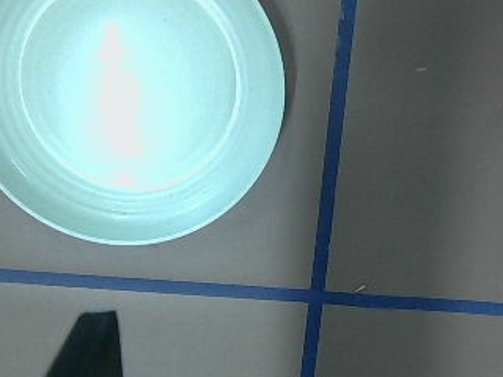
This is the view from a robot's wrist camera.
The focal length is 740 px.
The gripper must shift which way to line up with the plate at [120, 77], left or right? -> Left.
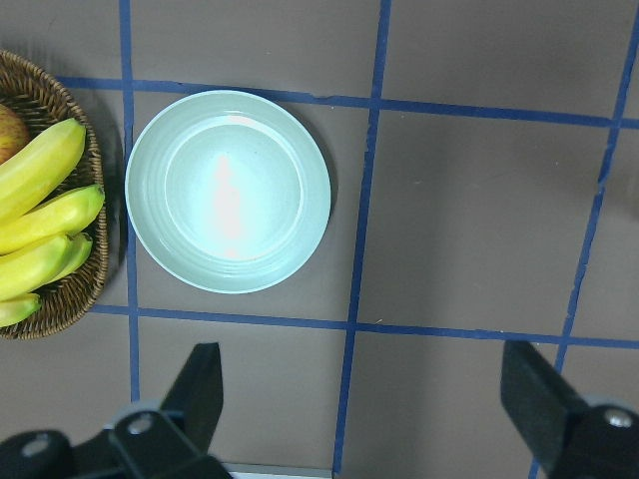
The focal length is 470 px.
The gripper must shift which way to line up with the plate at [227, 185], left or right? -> Left.
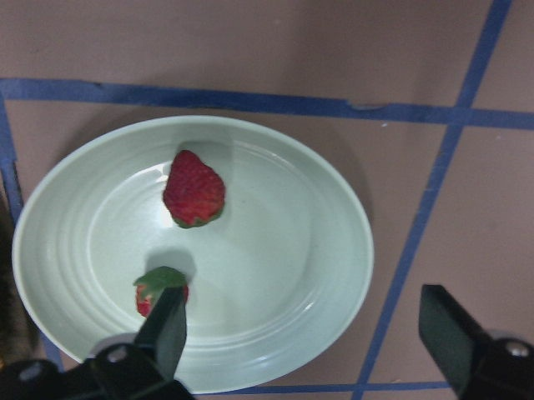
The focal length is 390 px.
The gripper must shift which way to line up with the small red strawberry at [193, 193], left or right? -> Left.
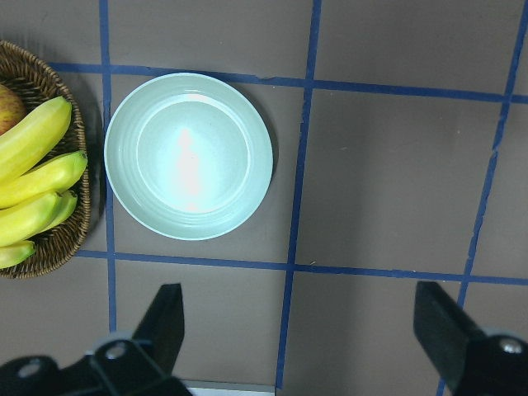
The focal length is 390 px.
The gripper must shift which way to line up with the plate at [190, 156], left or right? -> Left.
